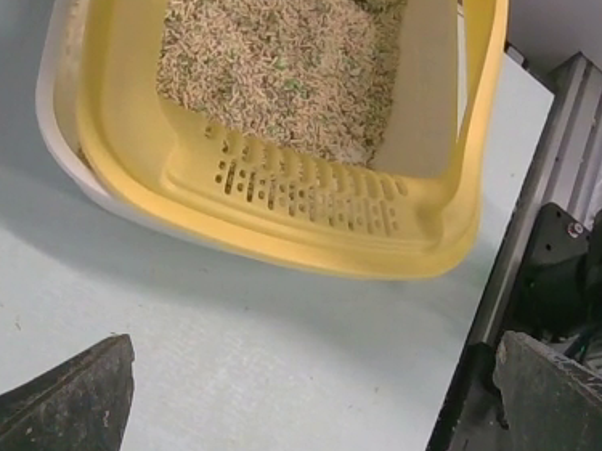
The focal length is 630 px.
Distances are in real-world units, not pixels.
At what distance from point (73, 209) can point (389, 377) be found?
9.82 inches

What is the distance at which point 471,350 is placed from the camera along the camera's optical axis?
0.498 metres

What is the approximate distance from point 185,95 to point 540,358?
370 millimetres

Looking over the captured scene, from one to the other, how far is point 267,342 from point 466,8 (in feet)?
0.940

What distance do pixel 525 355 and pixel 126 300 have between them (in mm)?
319

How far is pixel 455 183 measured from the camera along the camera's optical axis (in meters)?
0.417

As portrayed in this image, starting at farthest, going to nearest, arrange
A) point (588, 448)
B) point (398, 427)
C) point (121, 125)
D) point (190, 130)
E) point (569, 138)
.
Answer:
point (569, 138) → point (398, 427) → point (190, 130) → point (121, 125) → point (588, 448)

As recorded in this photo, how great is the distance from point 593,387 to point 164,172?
270 mm

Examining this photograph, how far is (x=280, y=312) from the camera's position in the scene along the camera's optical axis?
440 millimetres

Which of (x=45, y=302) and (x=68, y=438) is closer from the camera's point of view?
(x=68, y=438)

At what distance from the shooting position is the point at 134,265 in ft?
1.342

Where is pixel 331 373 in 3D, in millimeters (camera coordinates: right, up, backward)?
(22, -105, -440)

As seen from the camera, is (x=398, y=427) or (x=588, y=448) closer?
(x=588, y=448)

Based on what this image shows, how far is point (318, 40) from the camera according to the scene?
0.500 metres

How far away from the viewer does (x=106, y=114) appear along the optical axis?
338 mm

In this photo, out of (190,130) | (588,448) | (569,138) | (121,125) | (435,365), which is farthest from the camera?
(569,138)

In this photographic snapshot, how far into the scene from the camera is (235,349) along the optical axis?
0.417 m

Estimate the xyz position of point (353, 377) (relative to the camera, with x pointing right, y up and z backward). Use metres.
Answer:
(0.038, -0.110, -0.446)

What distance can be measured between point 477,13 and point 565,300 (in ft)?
0.749

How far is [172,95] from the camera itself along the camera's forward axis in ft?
1.451

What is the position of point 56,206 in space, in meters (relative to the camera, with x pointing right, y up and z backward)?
(-0.154, 0.012, -0.402)

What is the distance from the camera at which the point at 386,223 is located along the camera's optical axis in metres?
0.393

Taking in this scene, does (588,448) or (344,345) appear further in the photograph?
(344,345)
